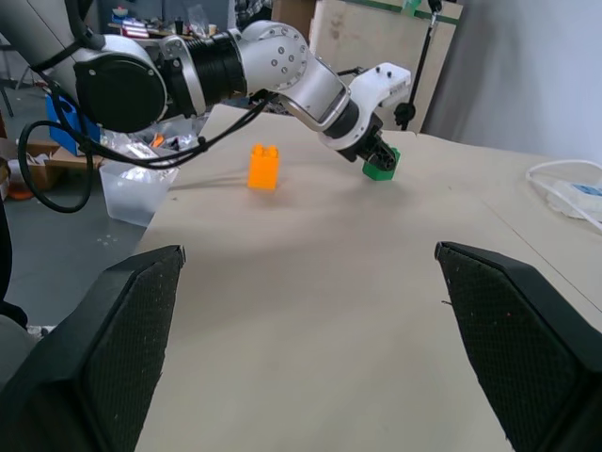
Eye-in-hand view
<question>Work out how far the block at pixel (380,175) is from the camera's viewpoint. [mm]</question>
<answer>486 millimeters from the camera.</answer>
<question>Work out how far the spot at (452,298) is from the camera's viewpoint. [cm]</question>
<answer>That's 9.7 centimeters.</answer>
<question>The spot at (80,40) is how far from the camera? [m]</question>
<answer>I'd estimate 0.270 meters.</answer>
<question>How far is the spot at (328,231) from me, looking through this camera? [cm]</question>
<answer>It's roughly 36.0 centimeters from the lens.</answer>
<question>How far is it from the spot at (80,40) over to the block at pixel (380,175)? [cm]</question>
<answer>About 35.2 centimeters apart.</answer>
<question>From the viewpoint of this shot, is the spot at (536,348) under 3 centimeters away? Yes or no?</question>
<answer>No</answer>
